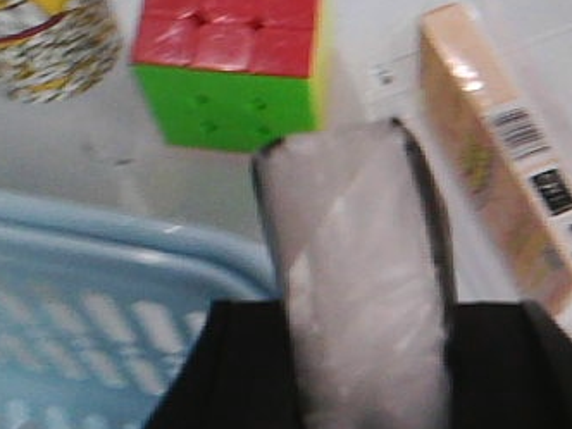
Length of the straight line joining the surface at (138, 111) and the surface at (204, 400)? ~41.9 cm
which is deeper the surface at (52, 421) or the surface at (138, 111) the surface at (138, 111)
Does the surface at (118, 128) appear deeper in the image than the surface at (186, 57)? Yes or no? yes
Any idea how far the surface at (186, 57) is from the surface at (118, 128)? ~10.5 cm
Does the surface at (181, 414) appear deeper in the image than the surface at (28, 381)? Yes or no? no
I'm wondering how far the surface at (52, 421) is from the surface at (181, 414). ~36.0 cm
